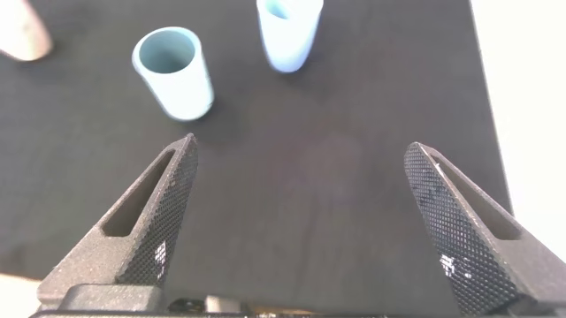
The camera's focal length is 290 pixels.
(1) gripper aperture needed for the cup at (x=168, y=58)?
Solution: 6.9 centimetres
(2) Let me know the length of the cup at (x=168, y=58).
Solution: 11.2 centimetres
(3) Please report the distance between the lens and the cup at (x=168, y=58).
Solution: 35.8 centimetres
